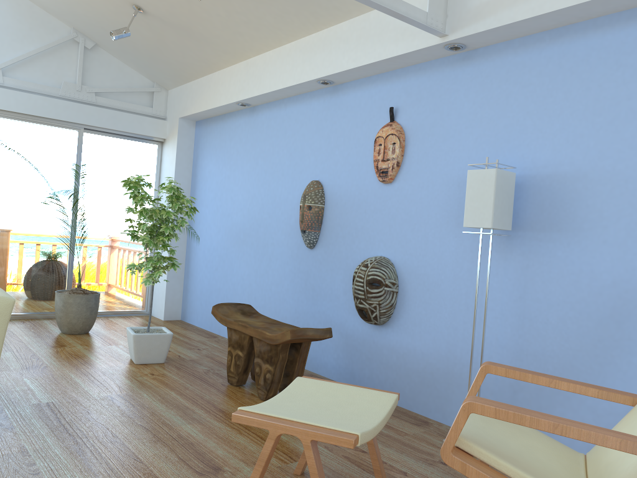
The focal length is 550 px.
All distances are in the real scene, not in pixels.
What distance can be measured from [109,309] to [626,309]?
16.8 feet

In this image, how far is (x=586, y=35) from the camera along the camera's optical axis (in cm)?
270

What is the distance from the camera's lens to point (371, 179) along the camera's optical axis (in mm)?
3843

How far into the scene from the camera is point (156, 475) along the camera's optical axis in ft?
7.52

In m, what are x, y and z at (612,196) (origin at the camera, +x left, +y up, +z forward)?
(-1.37, 0.20, 2.56)

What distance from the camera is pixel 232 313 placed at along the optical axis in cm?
389

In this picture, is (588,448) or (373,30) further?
(373,30)

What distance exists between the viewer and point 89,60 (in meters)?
5.75

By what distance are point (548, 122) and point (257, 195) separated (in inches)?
110

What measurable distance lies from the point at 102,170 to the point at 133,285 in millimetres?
1313

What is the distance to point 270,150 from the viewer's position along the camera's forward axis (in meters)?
4.88

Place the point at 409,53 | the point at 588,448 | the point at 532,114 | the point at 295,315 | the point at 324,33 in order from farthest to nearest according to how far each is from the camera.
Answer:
1. the point at 295,315
2. the point at 324,33
3. the point at 409,53
4. the point at 532,114
5. the point at 588,448

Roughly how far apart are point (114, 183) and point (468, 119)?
415 cm

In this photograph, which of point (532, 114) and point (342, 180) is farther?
point (342, 180)

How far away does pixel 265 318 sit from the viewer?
386cm

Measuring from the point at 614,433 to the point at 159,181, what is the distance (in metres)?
5.59

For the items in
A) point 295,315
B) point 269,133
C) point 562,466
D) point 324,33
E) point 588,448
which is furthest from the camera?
point 269,133

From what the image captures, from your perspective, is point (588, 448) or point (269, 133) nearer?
point (588, 448)

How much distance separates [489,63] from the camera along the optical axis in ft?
10.3

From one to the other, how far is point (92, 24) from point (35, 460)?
4392mm

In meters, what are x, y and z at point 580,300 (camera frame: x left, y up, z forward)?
(-1.26, -0.30, 2.65)

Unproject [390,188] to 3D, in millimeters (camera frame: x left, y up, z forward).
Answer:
(-481, 335, 3692)

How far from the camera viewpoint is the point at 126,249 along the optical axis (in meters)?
6.12
